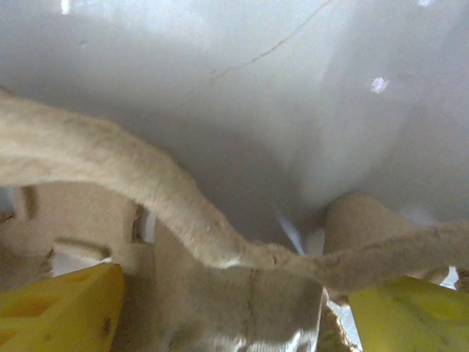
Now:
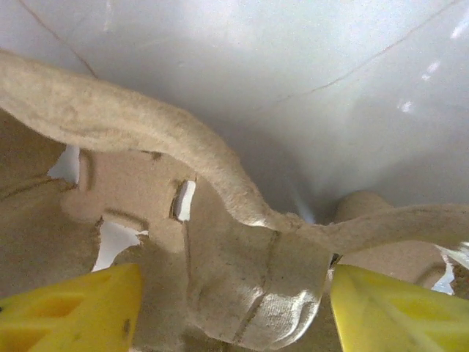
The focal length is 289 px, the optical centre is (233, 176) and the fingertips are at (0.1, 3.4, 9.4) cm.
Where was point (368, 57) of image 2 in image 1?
[316, 6]
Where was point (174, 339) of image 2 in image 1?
out of view
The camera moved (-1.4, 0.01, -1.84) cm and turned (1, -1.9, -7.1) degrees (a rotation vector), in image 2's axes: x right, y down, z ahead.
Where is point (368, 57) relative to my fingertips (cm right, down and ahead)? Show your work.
Same point in image 1: (316, 6)
Lens distortion: small
Without the rotation = (316, 6) rotated by (-1, 1.9, 7.1) degrees = (346, 23)
Parallax in y = 23 − 57 = -34 px
Pixels from centre = 23 − 176 = -153 px
Depth = (focal length × move down − pixels from centre × move ahead) ÷ parallax = (289 × 0.01 − (-153) × (-1.84)) ÷ (-34) = (2.89 − 281.52) ÷ (-34) = -278.63 ÷ (-34) = 8.2 cm
Right of the camera = (x − centre x) × depth ÷ focal length = (368 − 233) × 8.2 ÷ 289 = 3.8 cm
Down from the camera = (y − centre y) × depth ÷ focal length = (57 − 176) × 8.2 ÷ 289 = -3.4 cm
From the fingertips = (right, down, depth) − fingertips = (3.8, -3.4, 8.2) − (0.1, 3.4, 9.4) = (3.7, -6.8, -1.2) cm
Between the fingers? no
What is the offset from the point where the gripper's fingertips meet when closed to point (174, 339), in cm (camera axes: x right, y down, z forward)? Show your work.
Same point in image 1: out of view, so can't triangulate
Depth by eye ≈ 10.2 cm
Right of the camera = (x − centre x) × depth ÷ focal length = (174 − 233) × 10.2 ÷ 289 = -2.1 cm
Down from the camera = (y − centre y) × depth ÷ focal length = (339 − 176) × 10.2 ÷ 289 = 5.8 cm
From the fingertips = (right, down, depth) − fingertips = (-2.1, 5.8, 10.2) − (0.1, 3.4, 9.4) = (-2.2, 2.4, 0.8) cm
Between the fingers? no
